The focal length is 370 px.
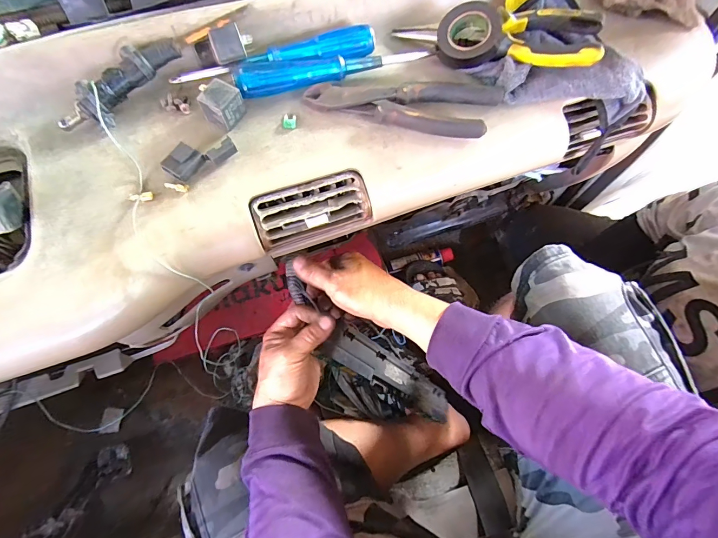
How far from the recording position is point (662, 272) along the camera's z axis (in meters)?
0.601

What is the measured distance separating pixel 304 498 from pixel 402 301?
20.7 cm

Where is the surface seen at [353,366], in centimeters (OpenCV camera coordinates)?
(-0.8, 13.0, 49.5)

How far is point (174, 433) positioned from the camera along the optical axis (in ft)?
2.544

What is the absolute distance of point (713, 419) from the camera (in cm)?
24.5

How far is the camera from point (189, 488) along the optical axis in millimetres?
416

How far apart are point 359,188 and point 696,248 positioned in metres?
0.579

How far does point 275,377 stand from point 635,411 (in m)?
0.318

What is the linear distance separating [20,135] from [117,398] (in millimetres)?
657

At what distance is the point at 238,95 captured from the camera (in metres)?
0.330

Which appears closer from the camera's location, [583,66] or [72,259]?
[72,259]

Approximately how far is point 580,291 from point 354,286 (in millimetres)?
229

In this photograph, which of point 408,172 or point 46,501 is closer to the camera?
point 408,172

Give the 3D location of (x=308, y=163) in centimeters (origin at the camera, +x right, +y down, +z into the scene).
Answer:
(-4.6, -9.8, 34.0)

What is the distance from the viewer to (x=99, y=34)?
0.338 m

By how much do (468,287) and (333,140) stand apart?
0.665m

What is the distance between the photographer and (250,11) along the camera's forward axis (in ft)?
1.154

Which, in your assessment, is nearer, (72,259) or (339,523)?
(72,259)

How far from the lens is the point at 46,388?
0.484 metres

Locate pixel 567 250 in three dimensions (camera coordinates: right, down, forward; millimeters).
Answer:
(232, -21, 412)

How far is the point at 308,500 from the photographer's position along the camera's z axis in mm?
345

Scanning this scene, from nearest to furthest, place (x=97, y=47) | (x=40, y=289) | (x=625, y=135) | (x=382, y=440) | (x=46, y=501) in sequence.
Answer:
(x=40, y=289), (x=97, y=47), (x=625, y=135), (x=382, y=440), (x=46, y=501)

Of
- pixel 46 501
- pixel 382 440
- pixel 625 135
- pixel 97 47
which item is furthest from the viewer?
pixel 46 501
